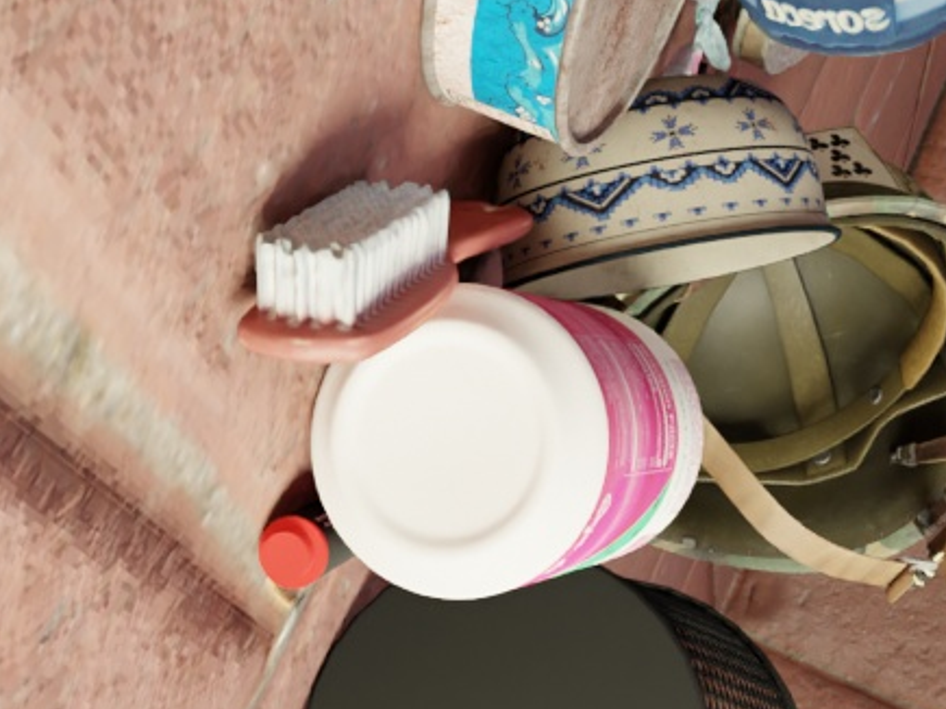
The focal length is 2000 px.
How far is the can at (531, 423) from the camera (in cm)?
63.0
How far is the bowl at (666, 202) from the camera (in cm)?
66.2
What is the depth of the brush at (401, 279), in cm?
54.4
